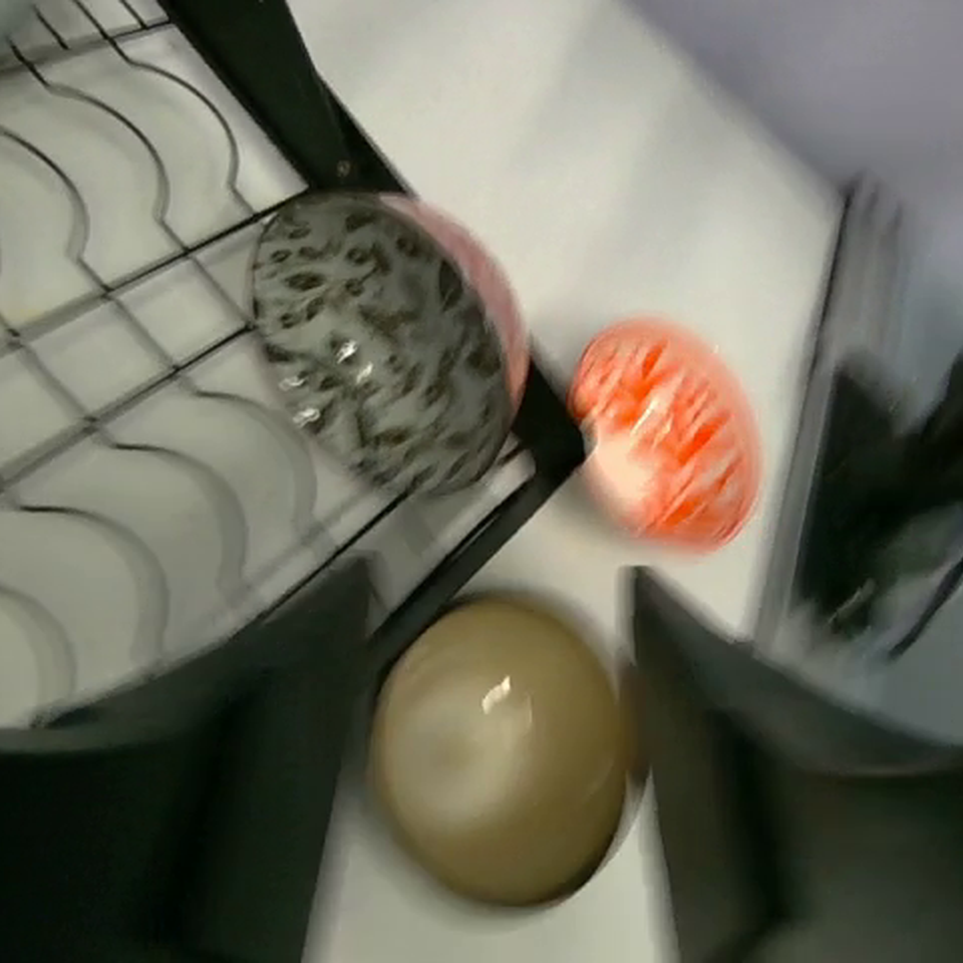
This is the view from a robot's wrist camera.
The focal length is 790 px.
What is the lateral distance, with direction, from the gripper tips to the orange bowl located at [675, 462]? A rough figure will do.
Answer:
That's 8 cm to the right.
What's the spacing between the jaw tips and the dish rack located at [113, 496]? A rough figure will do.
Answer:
That's about 18 cm.
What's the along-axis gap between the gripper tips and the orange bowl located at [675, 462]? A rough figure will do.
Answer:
Roughly 19 cm.
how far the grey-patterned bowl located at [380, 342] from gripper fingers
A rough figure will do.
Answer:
It's 19 cm.
